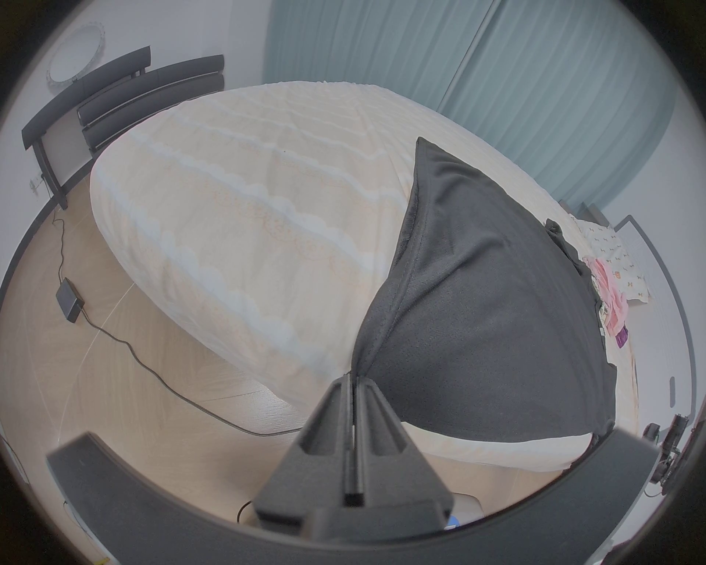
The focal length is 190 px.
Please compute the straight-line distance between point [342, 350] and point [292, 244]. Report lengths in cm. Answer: About 7.7 centimeters.
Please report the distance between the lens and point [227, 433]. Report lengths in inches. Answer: About 13.0 inches.
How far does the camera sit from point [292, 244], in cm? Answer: About 12.7 centimeters.
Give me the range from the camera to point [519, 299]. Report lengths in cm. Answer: About 15.6 centimeters.
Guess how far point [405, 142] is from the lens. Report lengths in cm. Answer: About 29.5 centimeters.
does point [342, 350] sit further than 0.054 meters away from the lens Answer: Yes.
